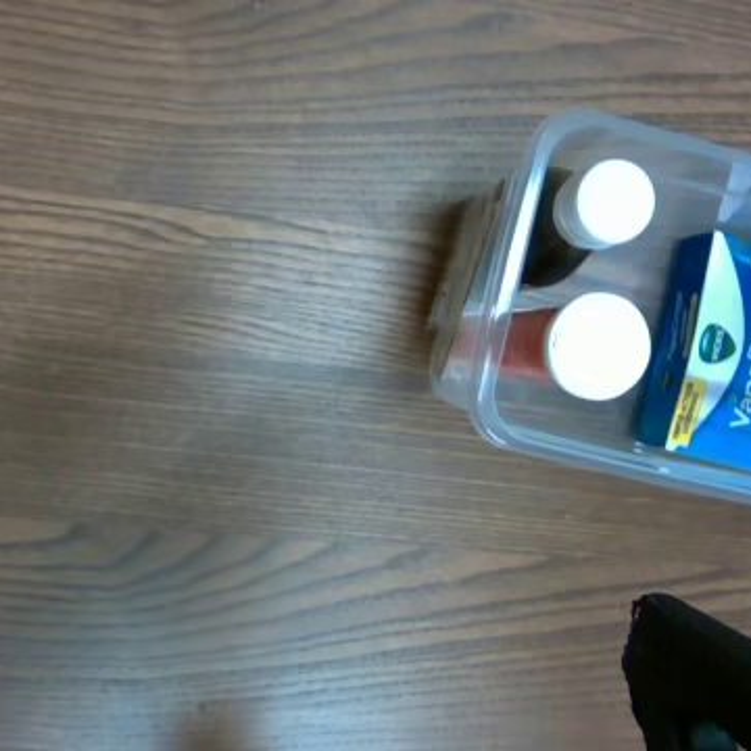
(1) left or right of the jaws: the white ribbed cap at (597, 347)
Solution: right
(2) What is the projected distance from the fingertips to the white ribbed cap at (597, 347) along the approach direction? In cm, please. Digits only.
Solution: 12.6
